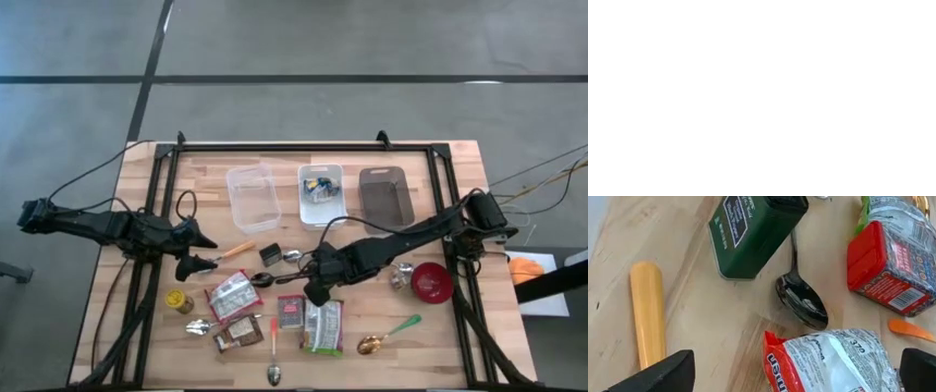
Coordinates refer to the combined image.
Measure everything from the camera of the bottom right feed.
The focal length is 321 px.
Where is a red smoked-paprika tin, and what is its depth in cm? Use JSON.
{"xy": [896, 264], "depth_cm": 29.3}
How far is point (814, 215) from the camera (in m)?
0.354
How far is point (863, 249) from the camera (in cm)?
31.2
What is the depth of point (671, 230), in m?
0.249
